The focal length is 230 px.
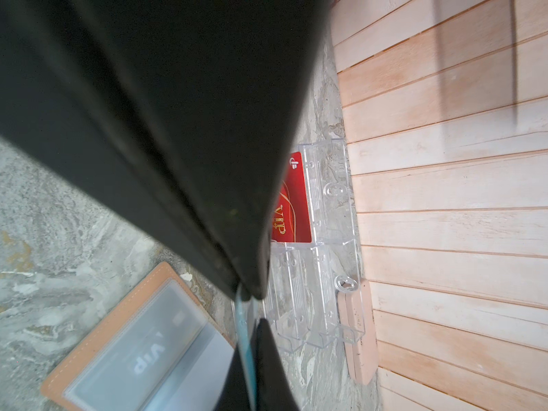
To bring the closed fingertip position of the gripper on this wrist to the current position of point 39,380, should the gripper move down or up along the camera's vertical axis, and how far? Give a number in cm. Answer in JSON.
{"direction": "down", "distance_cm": 6.0}

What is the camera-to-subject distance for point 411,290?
0.500m

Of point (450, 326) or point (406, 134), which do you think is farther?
point (450, 326)

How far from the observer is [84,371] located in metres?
0.153

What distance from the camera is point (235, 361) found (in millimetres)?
71

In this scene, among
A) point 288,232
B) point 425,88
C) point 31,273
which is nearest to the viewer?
point 31,273

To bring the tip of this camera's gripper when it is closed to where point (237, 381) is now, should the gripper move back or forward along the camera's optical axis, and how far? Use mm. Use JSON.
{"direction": "back", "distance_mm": 31}

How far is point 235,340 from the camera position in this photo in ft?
0.841

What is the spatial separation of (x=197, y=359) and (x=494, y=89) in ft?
1.680

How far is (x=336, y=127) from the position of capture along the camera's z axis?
43.9cm

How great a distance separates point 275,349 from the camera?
0.077 meters

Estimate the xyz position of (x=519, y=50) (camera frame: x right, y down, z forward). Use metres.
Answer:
(0.332, -0.196, 0.339)

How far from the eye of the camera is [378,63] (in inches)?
17.40

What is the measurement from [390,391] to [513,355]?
0.258m

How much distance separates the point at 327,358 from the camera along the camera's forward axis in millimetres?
388

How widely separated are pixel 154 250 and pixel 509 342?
1.906 ft

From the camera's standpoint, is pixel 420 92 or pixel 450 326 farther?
pixel 450 326

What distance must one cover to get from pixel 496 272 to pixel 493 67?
0.301 metres

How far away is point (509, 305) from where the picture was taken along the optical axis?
417mm

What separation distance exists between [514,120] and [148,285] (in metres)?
0.511

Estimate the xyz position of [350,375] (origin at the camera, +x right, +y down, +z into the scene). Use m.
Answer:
(0.138, 0.289, 0.435)

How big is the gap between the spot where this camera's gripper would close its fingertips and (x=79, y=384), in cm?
15.7

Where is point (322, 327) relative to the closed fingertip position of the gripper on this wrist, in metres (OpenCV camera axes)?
(0.084, 0.135, 0.285)

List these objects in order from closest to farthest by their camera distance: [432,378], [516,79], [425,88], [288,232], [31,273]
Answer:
1. [31,273]
2. [288,232]
3. [516,79]
4. [425,88]
5. [432,378]

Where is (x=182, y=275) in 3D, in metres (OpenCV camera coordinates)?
(-0.089, 0.063, 0.214)

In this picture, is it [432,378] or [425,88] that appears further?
[432,378]

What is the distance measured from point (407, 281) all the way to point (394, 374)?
22.3 centimetres
